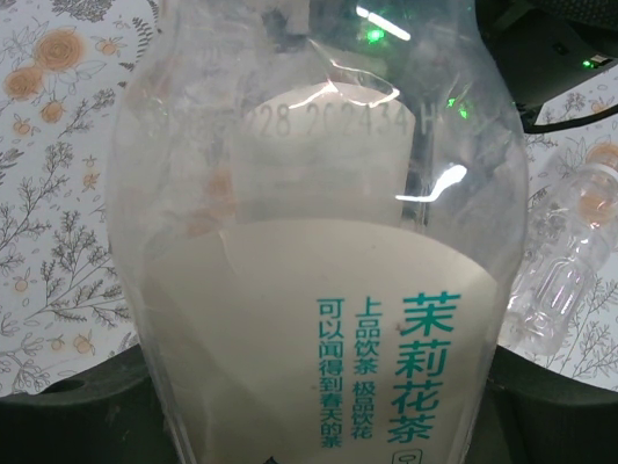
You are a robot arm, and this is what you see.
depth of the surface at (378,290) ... 6 cm
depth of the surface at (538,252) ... 37 cm
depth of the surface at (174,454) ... 8 cm
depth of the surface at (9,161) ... 38 cm
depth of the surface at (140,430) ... 7 cm
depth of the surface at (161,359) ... 7 cm
